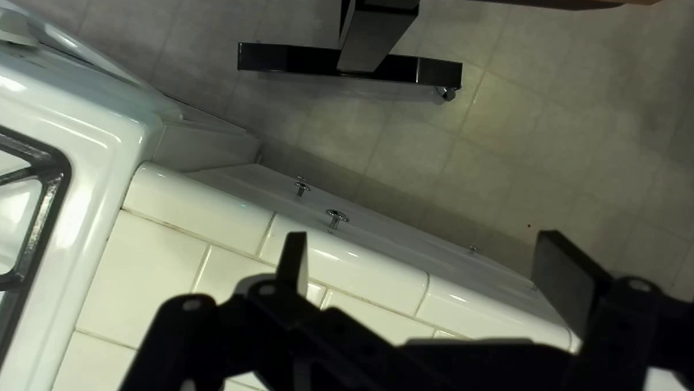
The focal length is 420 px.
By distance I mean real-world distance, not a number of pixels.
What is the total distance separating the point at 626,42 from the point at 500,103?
0.36m

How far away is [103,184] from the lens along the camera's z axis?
359 millimetres

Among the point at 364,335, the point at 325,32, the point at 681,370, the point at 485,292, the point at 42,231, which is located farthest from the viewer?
the point at 325,32

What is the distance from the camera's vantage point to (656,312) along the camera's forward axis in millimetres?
105

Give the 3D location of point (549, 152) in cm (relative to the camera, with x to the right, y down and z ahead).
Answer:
(53.1, -11.1, 111.6)

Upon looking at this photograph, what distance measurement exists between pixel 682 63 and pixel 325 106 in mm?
944

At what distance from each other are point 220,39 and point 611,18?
991 mm

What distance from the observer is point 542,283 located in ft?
0.50

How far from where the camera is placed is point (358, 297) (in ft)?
1.28

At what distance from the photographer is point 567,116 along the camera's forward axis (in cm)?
111.0

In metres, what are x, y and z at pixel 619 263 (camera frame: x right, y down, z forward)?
(0.742, 0.185, 1.162)

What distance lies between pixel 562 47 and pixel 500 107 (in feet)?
0.71

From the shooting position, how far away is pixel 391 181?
1.09m

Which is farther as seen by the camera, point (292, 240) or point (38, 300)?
point (38, 300)

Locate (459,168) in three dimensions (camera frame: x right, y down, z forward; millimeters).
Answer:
(293, -70, 1102)

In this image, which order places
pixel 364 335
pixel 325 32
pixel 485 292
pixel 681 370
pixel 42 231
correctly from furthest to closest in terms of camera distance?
1. pixel 325 32
2. pixel 485 292
3. pixel 42 231
4. pixel 681 370
5. pixel 364 335

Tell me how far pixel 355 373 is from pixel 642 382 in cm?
5.1

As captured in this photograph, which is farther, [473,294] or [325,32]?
[325,32]

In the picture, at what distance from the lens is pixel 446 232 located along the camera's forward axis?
111.6 cm

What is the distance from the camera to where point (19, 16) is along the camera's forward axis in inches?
15.65

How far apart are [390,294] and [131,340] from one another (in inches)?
9.22

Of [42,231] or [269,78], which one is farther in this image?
[269,78]

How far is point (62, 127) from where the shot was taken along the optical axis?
13.91 inches
